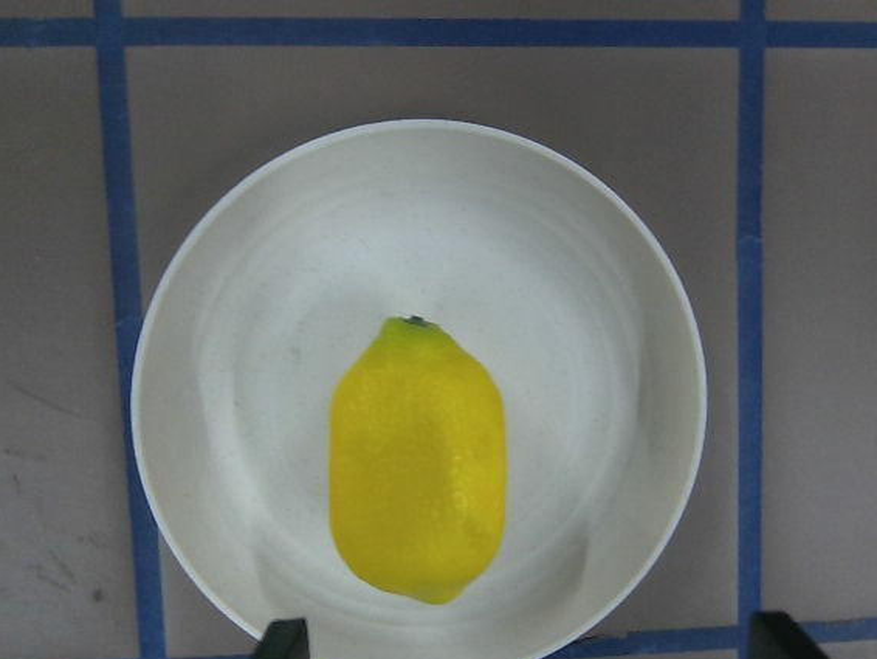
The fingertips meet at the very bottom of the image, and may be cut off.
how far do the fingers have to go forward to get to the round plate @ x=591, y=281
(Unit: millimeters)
115 millimeters

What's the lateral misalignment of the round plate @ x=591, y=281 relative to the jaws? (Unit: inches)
right: 1.3 inches

